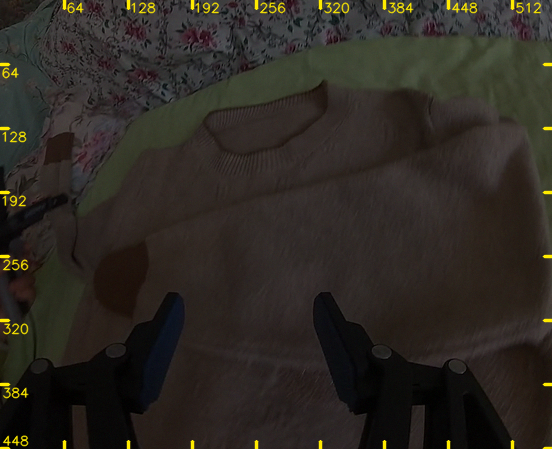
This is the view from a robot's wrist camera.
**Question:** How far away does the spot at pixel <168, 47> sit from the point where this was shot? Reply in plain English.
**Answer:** The spot at pixel <168, 47> sits about 13.5 in away.

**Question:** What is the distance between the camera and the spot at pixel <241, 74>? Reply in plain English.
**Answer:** Somewhere near 14.8 in.

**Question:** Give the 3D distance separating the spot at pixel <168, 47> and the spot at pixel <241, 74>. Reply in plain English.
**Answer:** It comes to 5.0 in.

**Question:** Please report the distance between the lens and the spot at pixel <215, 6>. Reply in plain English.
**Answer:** It's 11.4 in away.

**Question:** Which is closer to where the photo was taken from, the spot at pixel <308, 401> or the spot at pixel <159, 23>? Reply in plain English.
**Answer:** Closer: the spot at pixel <308, 401>

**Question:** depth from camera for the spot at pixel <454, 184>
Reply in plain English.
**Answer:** Maybe 6.3 in.

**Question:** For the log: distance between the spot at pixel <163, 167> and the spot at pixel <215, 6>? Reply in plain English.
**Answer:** About 9.6 in.

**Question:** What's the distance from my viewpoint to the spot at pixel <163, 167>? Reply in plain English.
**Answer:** Around 12.1 in.

